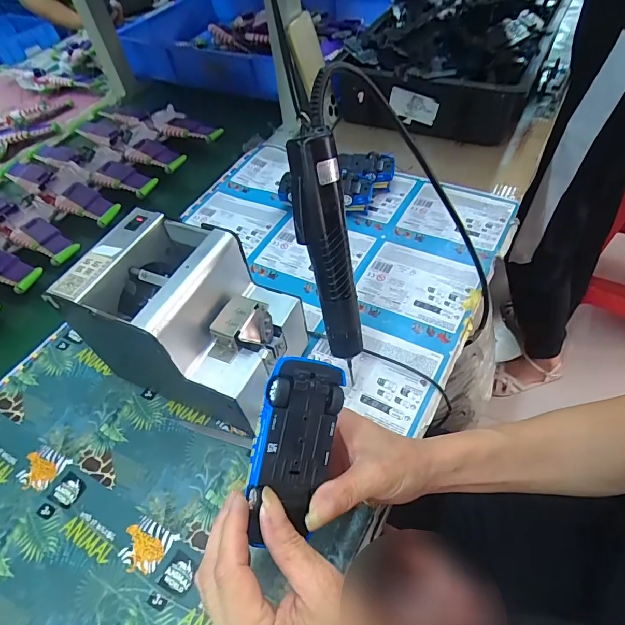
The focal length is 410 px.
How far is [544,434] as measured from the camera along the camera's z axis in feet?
1.175

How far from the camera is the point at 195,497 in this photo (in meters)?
0.372

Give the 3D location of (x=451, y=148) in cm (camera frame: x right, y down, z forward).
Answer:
(23.8, -27.6, 72.7)

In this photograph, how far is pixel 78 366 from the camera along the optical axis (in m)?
0.487

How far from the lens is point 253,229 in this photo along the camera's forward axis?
618mm

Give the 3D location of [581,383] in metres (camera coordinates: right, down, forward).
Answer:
(0.941, 0.253, 1.406)

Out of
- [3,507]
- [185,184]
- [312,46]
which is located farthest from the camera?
[185,184]

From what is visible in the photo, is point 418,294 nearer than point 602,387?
Yes

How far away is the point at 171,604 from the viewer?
1.037 feet

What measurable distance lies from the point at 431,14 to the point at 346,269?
0.556 metres

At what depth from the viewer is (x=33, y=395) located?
465mm

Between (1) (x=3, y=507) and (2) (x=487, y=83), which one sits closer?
(1) (x=3, y=507)

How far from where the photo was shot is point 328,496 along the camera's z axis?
0.263m

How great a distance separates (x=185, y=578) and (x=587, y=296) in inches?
50.25

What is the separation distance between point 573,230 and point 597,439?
27.88 inches

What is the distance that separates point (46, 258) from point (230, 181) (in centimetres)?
29.9

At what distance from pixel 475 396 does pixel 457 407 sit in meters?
0.050

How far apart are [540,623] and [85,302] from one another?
20.81 inches

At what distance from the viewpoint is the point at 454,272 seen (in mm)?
516

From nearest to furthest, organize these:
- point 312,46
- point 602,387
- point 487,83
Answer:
point 487,83
point 312,46
point 602,387

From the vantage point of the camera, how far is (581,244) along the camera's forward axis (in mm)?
977

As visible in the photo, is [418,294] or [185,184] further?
[185,184]

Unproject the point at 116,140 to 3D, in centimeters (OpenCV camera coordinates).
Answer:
(-36.1, -31.2, 79.5)
